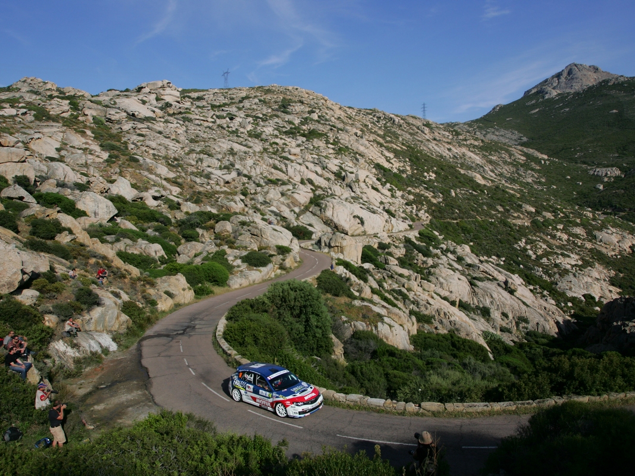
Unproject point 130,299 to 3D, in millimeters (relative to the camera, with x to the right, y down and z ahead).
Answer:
(-10764, 3551, 19910)

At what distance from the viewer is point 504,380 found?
18.3 metres

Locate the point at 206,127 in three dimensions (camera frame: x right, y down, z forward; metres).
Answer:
(-20.83, -20.81, 64.34)

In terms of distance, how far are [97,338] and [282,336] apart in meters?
8.24

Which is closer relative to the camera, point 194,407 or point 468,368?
point 194,407

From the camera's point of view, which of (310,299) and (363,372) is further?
(310,299)

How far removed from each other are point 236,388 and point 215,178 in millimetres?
39349

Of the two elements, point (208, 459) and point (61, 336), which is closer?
point (208, 459)

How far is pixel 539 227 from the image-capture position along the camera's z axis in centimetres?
6064

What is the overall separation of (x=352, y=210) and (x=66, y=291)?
36.2 meters

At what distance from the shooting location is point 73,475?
590cm

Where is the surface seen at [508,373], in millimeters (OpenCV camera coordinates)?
(11910, 8420, 20318)

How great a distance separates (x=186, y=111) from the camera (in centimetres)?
7154

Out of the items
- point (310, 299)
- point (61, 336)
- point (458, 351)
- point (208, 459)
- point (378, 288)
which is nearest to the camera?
point (208, 459)

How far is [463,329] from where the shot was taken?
1163 inches

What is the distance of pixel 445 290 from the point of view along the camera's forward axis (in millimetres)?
38010

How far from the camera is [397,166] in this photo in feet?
248

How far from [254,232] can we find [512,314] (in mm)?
30478

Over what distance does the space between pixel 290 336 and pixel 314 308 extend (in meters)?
2.15

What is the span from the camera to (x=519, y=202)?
232ft

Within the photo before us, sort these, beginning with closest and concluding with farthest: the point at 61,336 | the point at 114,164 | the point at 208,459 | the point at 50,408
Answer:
the point at 208,459, the point at 50,408, the point at 61,336, the point at 114,164

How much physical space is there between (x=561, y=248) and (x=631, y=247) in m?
14.3

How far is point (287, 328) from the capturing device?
19.3 metres
